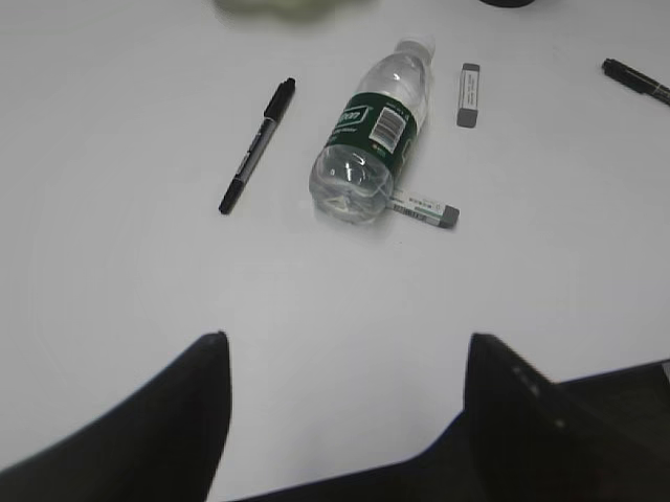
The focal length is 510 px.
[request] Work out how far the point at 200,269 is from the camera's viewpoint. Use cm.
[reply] 36.3 centimeters
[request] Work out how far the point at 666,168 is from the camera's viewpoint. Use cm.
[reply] 41.6 centimeters
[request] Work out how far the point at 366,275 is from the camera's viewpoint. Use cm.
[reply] 36.3 centimeters
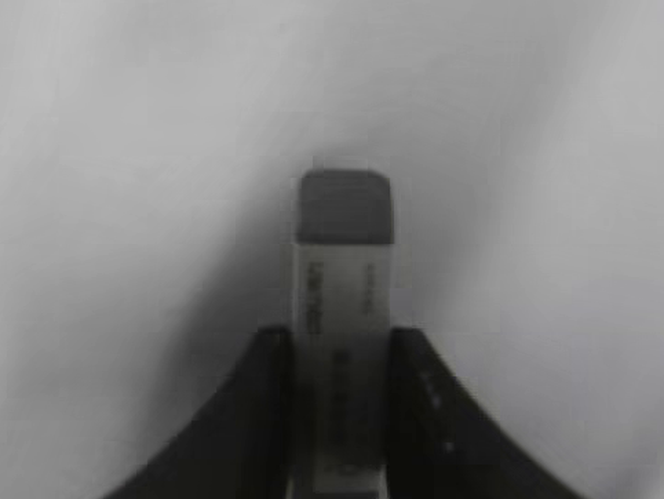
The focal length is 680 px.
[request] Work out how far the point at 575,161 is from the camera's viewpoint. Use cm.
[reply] 12.4 centimeters
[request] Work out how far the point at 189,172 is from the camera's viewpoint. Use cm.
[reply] 11.8 centimeters
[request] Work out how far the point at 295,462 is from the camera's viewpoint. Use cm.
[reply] 11.8 centimeters
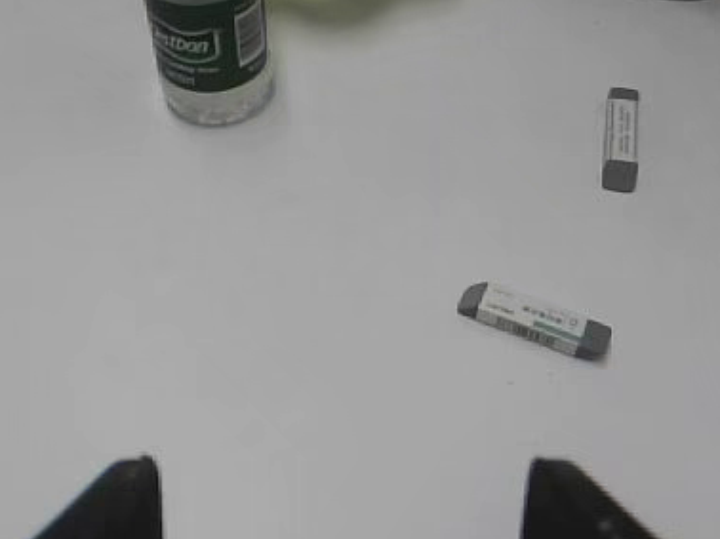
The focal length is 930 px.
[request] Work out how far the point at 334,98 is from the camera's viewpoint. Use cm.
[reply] 50.4 centimeters
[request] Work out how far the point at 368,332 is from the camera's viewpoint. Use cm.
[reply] 41.0 centimeters
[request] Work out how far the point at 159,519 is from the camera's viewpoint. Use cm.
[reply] 11.6 centimeters
